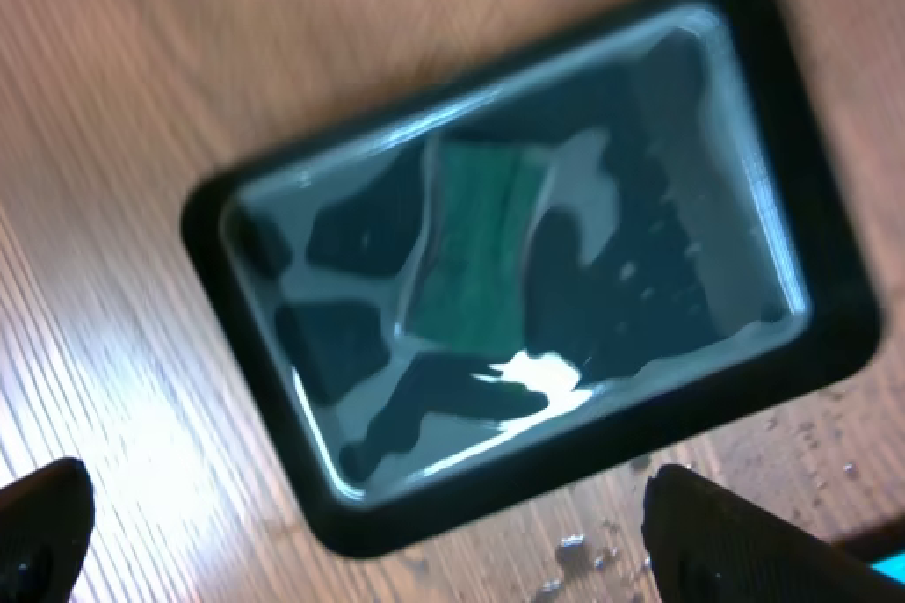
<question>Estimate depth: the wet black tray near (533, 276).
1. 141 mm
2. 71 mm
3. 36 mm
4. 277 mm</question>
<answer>4</answer>
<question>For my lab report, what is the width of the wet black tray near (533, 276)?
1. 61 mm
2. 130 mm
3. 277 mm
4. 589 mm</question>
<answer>3</answer>
